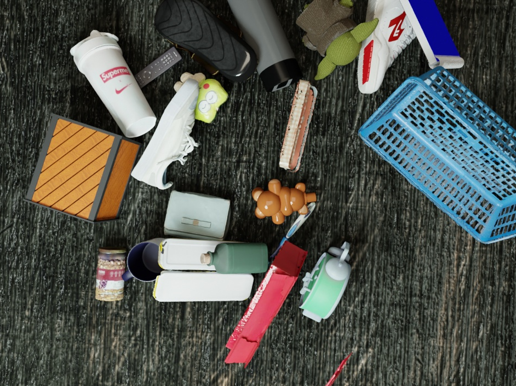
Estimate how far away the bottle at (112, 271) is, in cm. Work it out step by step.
Opposite edges: (112, 248), (108, 301)
Real size across the view: about 11.1 cm
Apparent size = sqrt((112 - 108)^2 + (301 - 248)^2) = 53 px
Focal length: about 500 px
Distance from the camera = focal length * real size / apparent size = 500 * 11.1 / 53 = 104.7 cm
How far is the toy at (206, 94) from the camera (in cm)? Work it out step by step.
Opposite edges: (175, 83), (217, 111)
Real size across the view: about 10.5 cm
Apparent size = sqrt((217 - 175)^2 + (111 - 83)^2) = 50 px
Distance from the camera = focal length * real size / apparent size = 500 * 10.5 / 50 = 105.0 cm
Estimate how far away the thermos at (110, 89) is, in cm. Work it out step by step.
Opposite edges: (91, 31), (143, 134)
Real size across the view: about 23.5 cm
Apparent size = sqrt((143 - 91)^2 + (134 - 31)^2) = 115 px
Distance from the camera = focal length * real size / apparent size = 500 * 23.5 / 115 = 102.2 cm
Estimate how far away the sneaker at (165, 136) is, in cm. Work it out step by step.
Opposite edges: (197, 82), (144, 182)
Real size across the view: about 23.2 cm
Apparent size = sqrt((197 - 144)^2 + (182 - 82)^2) = 113 px
Distance from the camera = focal length * real size / apparent size = 500 * 23.2 / 113 = 102.7 cm
